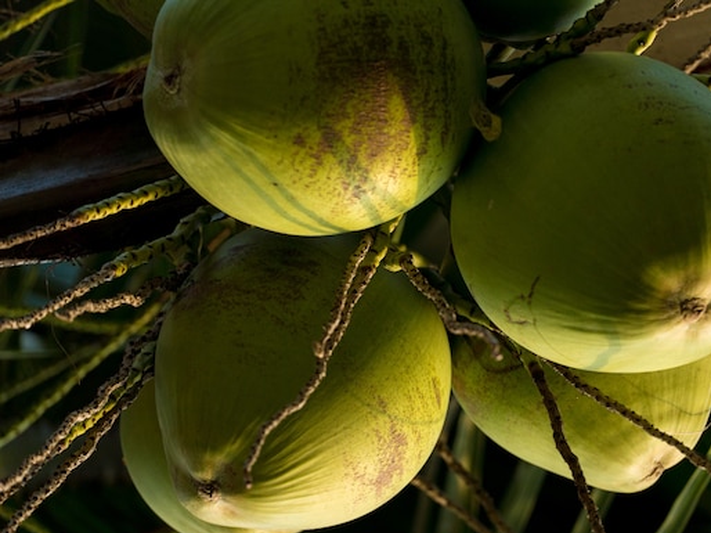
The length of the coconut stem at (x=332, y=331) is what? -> 18.7cm
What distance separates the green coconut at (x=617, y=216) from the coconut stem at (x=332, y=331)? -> 17.7cm
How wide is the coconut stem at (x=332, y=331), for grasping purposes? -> 1.1cm
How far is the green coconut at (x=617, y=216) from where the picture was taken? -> 90.1cm
